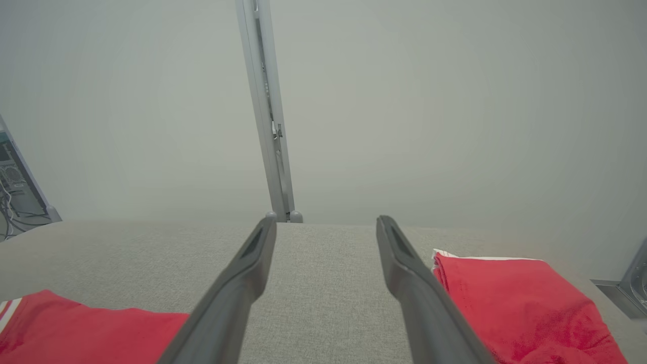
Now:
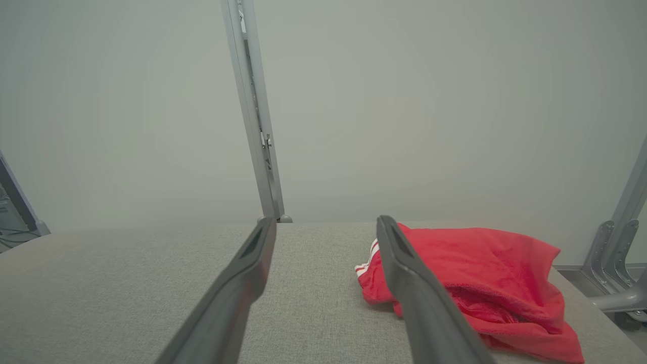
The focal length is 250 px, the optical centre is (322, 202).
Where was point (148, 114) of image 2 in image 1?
[155, 100]
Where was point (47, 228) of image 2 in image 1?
[58, 214]
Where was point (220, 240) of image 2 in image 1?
[221, 241]
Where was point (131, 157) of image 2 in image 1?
[138, 145]
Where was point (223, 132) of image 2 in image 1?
[232, 121]
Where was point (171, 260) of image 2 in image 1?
[165, 262]
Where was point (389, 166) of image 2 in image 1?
[411, 162]
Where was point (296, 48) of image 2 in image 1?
[313, 28]
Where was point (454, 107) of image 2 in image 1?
[489, 99]
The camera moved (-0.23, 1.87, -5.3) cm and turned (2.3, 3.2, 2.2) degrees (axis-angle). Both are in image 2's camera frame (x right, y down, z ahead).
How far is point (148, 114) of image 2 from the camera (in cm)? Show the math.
Match in image 1: (155, 100)
Lens distortion: small
With the camera's turn undone = (155, 100) rotated by (-2.3, -3.2, -2.2) degrees = (133, 115)
Shift in x = 133 − 148 = -15 px
Pixels from centre = 133 − 322 = -189 px
Depth = (focal length × move right − pixels from centre × move ahead) ÷ shift = (250 × (-0.23) − (-189) × (-5.3)) ÷ (-15) = (-57.5 − 1001.7) ÷ (-15) = -1059.2 ÷ (-15) = 70.6 cm
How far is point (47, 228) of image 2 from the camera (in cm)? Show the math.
Match in image 1: (58, 214)
Lens distortion: too large to triangulate
Depth by eye ≈ 96.6 cm
